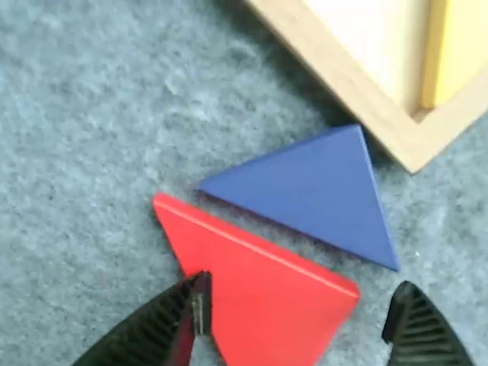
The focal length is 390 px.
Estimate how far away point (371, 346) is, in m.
0.135
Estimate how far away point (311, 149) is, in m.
0.106
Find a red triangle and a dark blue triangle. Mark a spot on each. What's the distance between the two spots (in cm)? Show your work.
Red triangle: at (262, 315), depth ≈ 12.2 cm
Dark blue triangle: at (315, 193), depth ≈ 10.9 cm
Gap across the image ≈ 4.0 cm
Depth gap = 12.2 - 10.9 = 1.3 cm
Total distance = √(gap across the image² + depth gap²) = √(4.0² + 1.3²) = 4.2 cm
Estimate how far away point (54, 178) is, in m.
0.120
